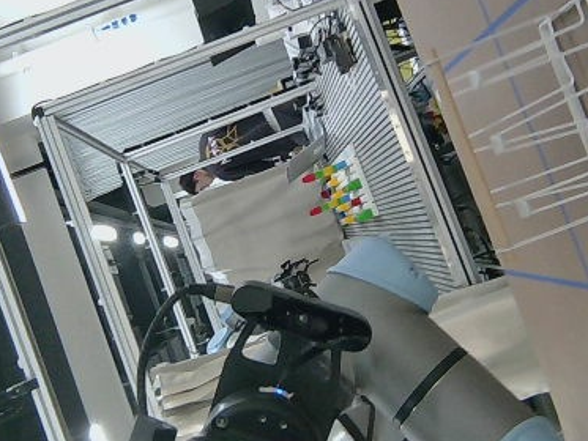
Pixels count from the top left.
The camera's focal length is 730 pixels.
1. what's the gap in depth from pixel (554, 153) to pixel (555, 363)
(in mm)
Around 355 millimeters
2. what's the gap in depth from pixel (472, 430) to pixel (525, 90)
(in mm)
Around 513 millimeters
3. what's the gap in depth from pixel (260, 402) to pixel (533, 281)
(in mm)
Around 895 millimeters
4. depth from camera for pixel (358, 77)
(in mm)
Around 2292 millimeters
